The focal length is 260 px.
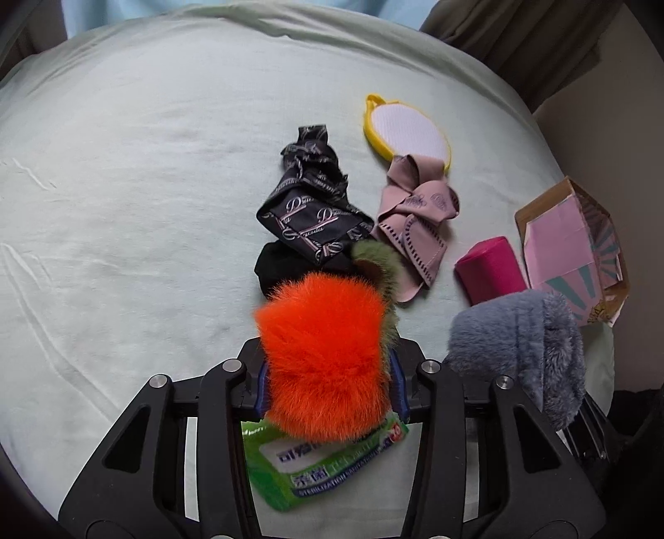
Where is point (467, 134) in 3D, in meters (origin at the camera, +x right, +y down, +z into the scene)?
(0.225, -0.218, 0.330)

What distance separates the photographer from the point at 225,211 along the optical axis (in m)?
0.183

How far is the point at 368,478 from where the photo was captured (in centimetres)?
13.9

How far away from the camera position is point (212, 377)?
71 mm

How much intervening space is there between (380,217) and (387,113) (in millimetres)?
152

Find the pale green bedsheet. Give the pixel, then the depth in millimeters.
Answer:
(125, 207), 158 millimeters

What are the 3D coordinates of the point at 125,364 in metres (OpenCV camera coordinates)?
(-0.141, 0.067, 0.121)

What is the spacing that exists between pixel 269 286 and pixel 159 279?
0.275ft

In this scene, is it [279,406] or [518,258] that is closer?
[279,406]

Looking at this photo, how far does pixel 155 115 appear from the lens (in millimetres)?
193

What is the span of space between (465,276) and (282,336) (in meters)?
0.190

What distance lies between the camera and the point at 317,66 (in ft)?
0.947

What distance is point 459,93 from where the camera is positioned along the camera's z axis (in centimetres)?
37.5

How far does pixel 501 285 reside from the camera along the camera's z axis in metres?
0.186

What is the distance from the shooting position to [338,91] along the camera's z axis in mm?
276

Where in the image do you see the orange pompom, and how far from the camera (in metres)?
[324,357], 0.087 metres

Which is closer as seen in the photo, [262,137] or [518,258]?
[262,137]

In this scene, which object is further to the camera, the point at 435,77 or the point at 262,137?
the point at 435,77

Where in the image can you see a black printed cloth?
[311,207]

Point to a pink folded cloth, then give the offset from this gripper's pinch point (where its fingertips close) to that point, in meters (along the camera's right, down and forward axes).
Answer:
(419, 220), offset (0.077, -0.074, 0.074)

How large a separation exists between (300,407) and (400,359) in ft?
0.135

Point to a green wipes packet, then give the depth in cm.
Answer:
(316, 469), 9.8 cm
